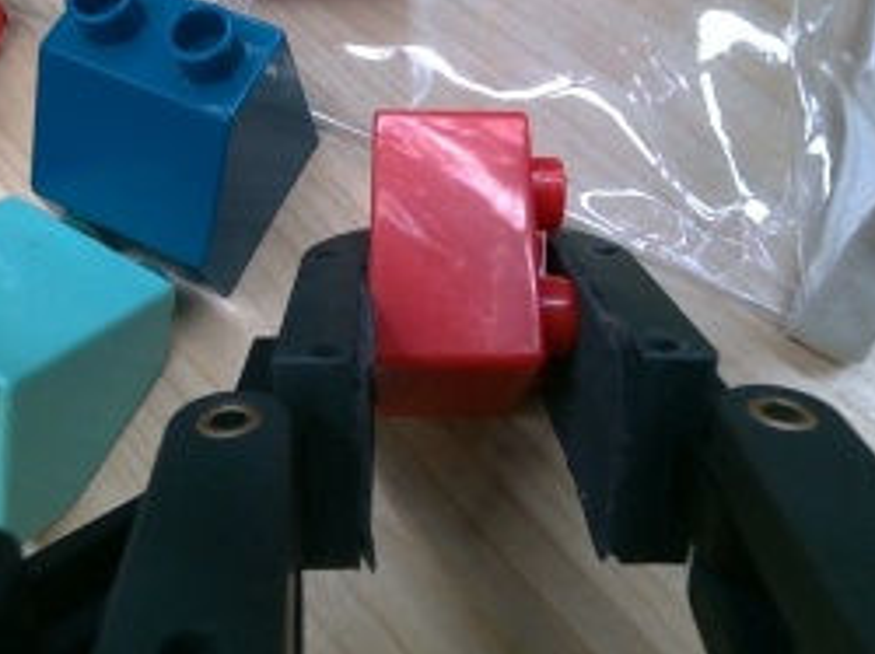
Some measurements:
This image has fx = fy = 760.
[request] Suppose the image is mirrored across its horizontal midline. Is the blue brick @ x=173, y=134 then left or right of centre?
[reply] left
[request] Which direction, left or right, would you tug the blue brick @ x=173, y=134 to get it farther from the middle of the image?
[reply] left
